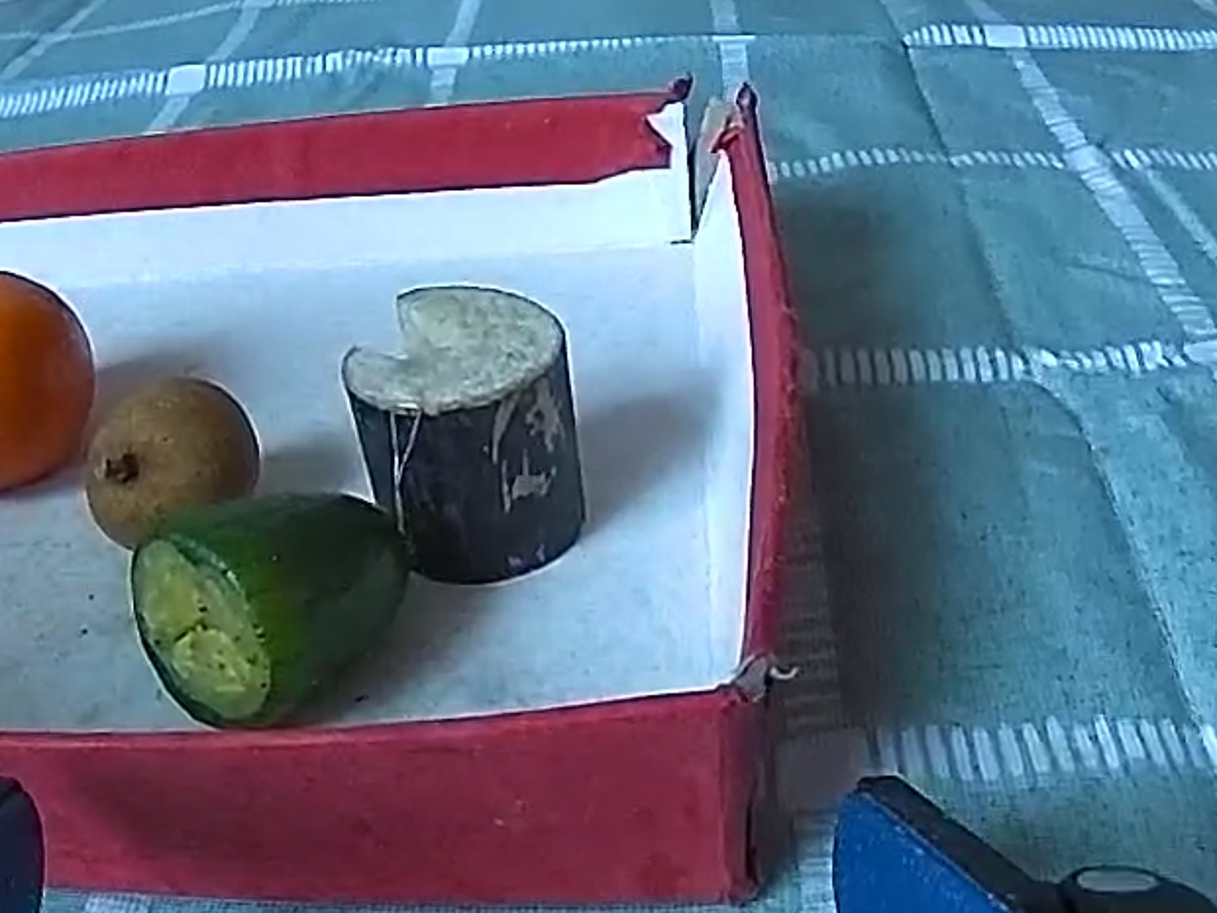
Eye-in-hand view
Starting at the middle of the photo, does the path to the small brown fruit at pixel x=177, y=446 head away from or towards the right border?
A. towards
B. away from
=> B. away from
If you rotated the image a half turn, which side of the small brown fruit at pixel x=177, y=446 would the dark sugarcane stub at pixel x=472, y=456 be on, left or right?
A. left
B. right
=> A. left
